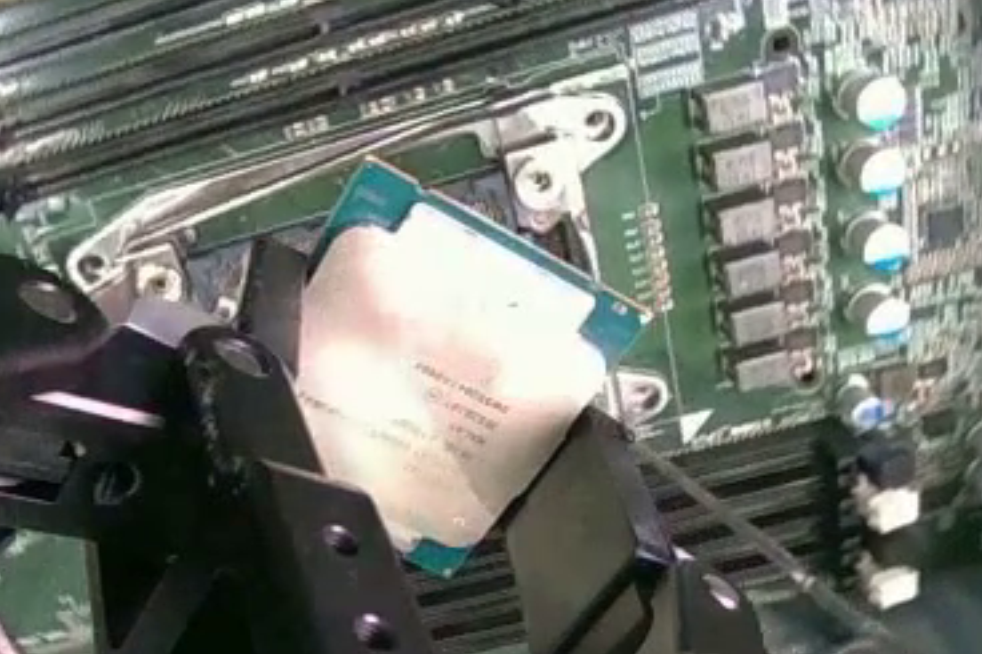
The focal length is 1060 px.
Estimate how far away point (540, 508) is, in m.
0.15
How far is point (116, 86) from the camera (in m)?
0.18
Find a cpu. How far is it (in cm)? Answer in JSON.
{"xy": [444, 372], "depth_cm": 14.0}
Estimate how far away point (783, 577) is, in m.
0.23
